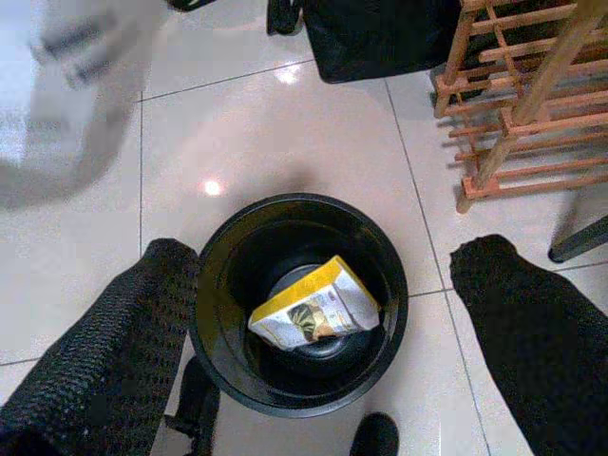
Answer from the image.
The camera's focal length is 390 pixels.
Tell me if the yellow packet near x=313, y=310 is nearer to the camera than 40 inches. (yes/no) Yes.
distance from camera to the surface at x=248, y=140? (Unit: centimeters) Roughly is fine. 75 centimeters.
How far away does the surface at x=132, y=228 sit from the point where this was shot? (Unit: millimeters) 726 millimeters.
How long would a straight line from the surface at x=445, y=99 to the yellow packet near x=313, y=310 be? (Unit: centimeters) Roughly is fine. 43 centimeters.
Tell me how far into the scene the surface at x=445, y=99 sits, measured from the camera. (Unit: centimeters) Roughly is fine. 66 centimeters.
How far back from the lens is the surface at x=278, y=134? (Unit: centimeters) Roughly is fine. 74 centimeters.
